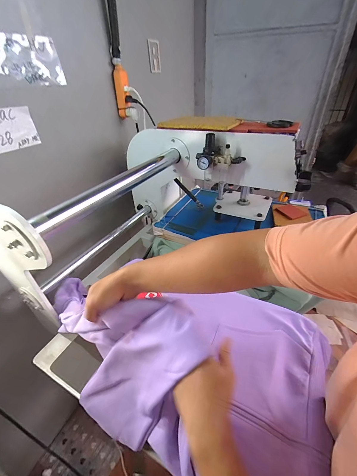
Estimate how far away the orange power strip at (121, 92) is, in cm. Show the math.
Endpoints: (118, 64), (125, 118)
Real span ≈ 22.0 cm
Apparent span = sqrt((125 - 118)^2 + (118 - 64)^2) = 54 px
Focal length ≈ 210 px
Depth = focal length * real span / apparent span = 210 * 22.0 / 54 = 85.6 cm
